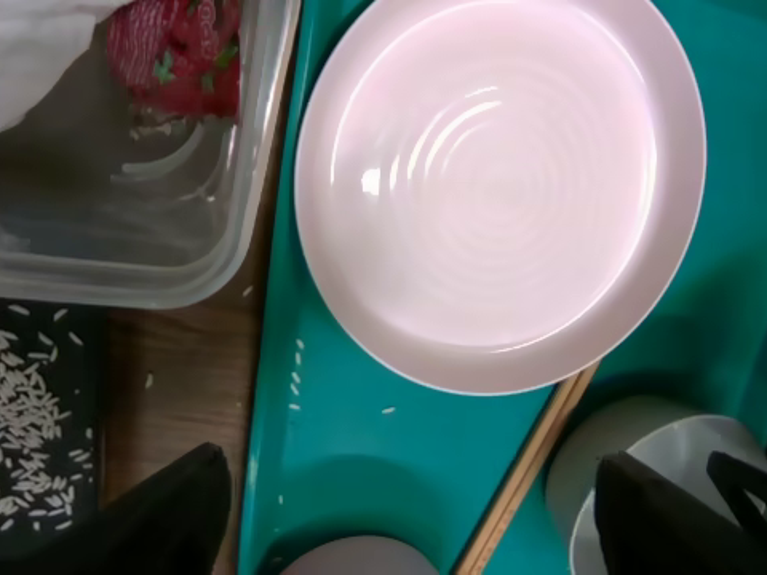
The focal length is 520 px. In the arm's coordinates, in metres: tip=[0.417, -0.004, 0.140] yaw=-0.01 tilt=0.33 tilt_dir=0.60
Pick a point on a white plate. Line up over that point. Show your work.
White plate: at (500, 150)
Spot straight below the gripper: (332, 291)
Offset right in the image ≈ 0.076 m
Offset up in the image ≈ 0.056 m
Image right, in the arm's axes = (cos(yaw), sin(yaw)) = (cos(-0.01), sin(-0.01)) = (1.000, -0.010)
Image up, in the arm's axes = (-sin(yaw), cos(yaw)) = (0.010, 1.000)
Move = offset right × image right + offset up × image up = 0.076 × (1.000, -0.010) + 0.056 × (0.010, 1.000) = (0.077, 0.055) m
New position = tip + move = (0.417, -0.004) + (0.077, 0.055) = (0.494, 0.051) m
Distance to move = √(0.077² + 0.055²) = 0.095 m
Lined up to begin with (within 0.02 m)? 0.095 ≥ 0.02, so no
